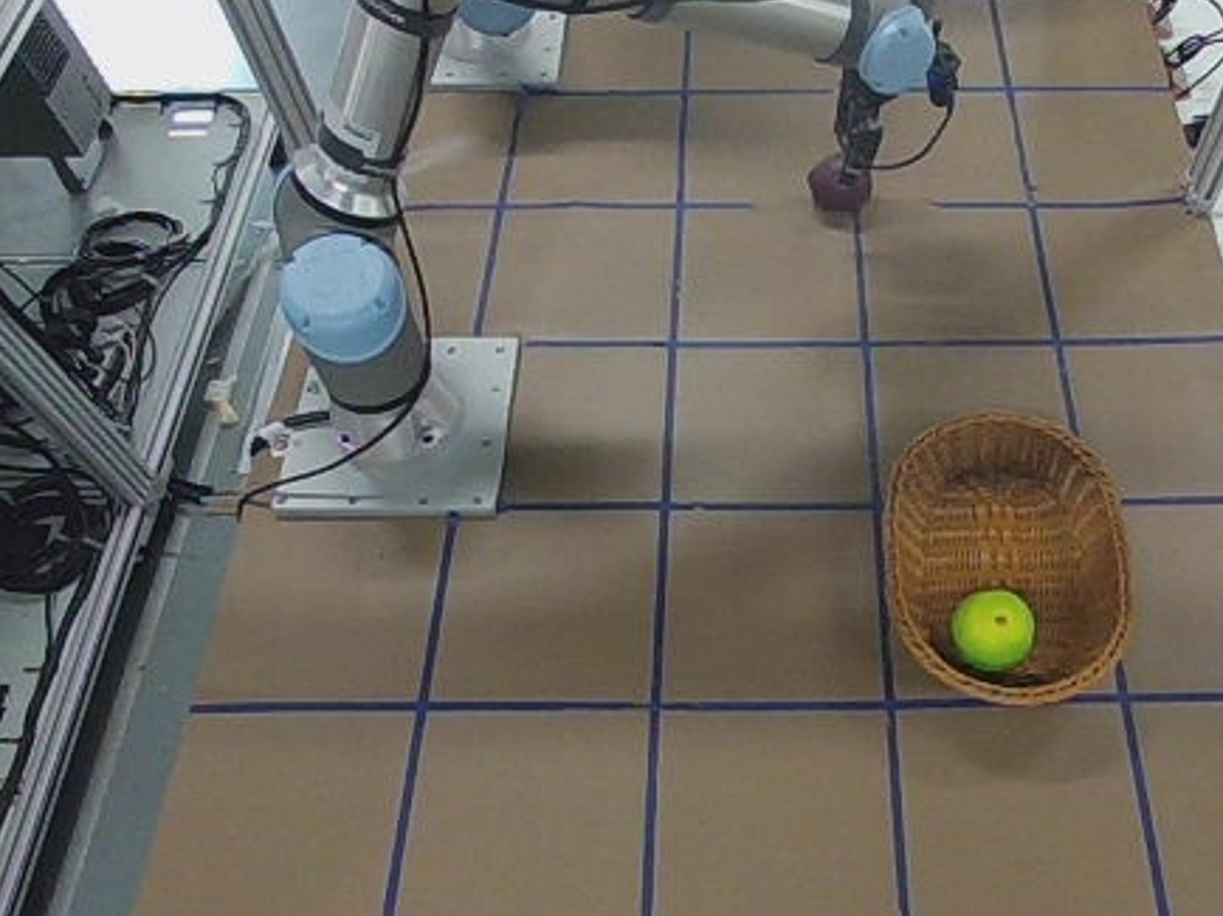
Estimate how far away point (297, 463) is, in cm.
119.7
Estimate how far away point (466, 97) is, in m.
1.529
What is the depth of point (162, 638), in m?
1.993
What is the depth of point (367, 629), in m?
1.107
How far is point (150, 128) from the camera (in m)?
2.475
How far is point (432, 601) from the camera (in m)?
1.124
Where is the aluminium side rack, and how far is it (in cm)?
(66, 260), 226.1 cm
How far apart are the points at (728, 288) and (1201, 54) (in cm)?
93.0
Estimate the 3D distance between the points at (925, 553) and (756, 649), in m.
0.210
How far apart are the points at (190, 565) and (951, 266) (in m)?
1.595
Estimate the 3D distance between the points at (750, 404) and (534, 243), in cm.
39.7
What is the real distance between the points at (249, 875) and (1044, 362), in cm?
103.2
